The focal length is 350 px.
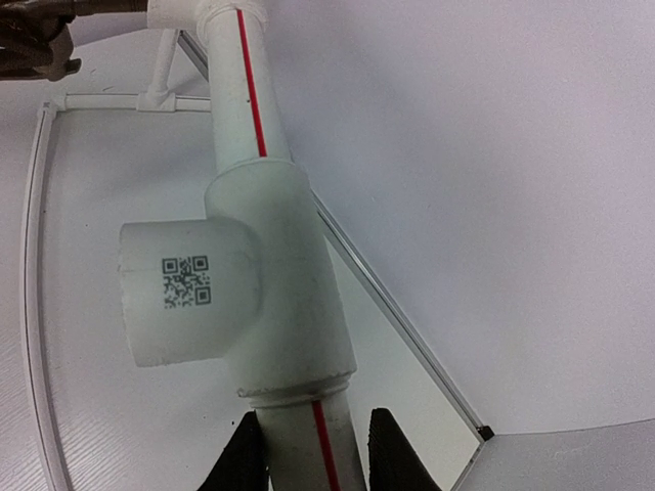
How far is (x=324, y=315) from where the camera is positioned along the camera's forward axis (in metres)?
0.086

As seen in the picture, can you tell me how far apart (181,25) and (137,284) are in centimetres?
13.6

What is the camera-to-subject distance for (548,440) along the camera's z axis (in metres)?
0.485

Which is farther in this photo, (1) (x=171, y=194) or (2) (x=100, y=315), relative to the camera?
(1) (x=171, y=194)

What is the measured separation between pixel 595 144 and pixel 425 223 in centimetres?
27.2

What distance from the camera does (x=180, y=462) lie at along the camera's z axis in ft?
1.175

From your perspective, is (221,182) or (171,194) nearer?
(221,182)

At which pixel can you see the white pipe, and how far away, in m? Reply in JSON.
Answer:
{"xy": [308, 441], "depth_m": 0.075}

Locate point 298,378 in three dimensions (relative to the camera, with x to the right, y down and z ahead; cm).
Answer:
(-0.5, 3.1, 7.8)

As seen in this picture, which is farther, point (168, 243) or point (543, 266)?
point (543, 266)

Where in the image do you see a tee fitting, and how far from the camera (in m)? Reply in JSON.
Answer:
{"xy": [261, 287], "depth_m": 0.083}

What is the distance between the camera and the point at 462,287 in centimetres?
51.7

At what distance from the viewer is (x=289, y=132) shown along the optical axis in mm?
623

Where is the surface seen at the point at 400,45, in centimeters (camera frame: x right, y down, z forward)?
(10.5, -26.2, 40.1)

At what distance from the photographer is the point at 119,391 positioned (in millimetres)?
361

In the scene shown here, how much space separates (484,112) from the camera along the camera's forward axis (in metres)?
0.373

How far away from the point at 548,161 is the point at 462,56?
0.525 feet

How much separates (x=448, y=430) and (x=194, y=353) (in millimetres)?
635

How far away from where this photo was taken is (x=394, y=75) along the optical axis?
16.95 inches
